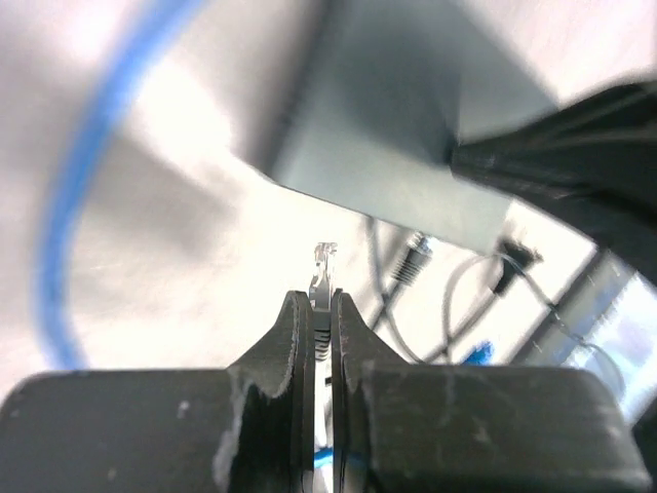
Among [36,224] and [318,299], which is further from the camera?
[36,224]

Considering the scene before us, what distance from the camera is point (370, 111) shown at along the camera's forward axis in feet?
0.551

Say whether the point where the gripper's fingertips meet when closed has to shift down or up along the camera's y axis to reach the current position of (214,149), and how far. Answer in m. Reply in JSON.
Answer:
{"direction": "up", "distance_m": 0.061}

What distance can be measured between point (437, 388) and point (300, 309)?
3.46 inches

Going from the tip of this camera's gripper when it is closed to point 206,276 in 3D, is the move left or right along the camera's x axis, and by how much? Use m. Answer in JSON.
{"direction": "left", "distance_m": 0.056}

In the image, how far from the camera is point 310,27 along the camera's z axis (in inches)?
6.84

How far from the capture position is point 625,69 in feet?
0.993

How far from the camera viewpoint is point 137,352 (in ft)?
0.637

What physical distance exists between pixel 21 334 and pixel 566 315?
1.512 ft

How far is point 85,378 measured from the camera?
3.4 cm

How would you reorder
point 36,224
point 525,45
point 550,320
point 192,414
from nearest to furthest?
point 192,414, point 36,224, point 525,45, point 550,320

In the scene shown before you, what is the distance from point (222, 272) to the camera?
200mm

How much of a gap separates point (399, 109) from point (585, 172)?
0.254 feet

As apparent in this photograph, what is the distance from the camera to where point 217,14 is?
15.4 centimetres

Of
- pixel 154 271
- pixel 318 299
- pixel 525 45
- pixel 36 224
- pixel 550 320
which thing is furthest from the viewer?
pixel 550 320

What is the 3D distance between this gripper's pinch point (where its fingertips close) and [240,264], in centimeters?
6.9

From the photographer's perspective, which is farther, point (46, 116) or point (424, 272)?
point (424, 272)

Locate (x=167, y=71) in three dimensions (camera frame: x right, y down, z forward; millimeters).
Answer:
(-62, -68, 153)

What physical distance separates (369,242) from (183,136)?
0.121 meters

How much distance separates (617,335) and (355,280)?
46.8cm

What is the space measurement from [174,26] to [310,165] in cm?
7.2

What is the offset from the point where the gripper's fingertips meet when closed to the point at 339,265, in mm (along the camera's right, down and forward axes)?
(9, -8, 88)

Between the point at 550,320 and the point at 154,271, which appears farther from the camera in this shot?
the point at 550,320

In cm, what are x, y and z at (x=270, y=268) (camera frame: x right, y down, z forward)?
(-3.1, 1.0, 21.3)

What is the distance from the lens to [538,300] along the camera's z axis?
38.1 cm

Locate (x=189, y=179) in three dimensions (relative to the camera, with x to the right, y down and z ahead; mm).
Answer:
(-61, -30, 174)

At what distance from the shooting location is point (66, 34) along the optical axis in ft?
0.439
